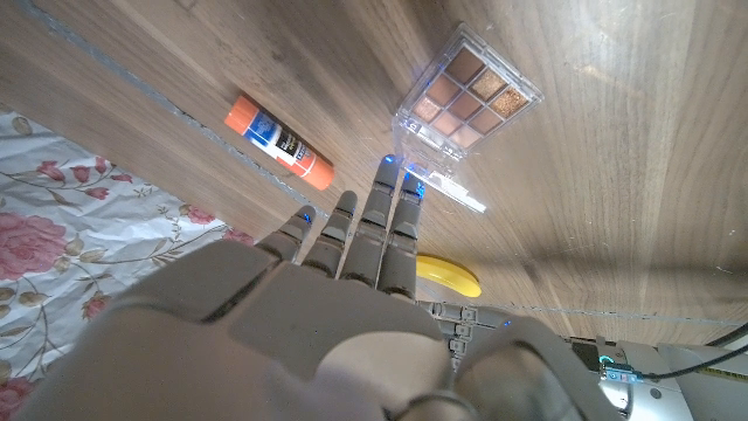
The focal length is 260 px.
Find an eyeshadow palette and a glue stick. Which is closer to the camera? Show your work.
Eyeshadow palette: at (471, 94), depth ≈ 17.6 cm
Glue stick: at (248, 118), depth ≈ 22.4 cm
Depths: 17.6 < 22.4
Closer to the camera: eyeshadow palette
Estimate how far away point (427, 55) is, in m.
0.165
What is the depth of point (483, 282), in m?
0.476
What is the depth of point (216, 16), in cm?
17.5
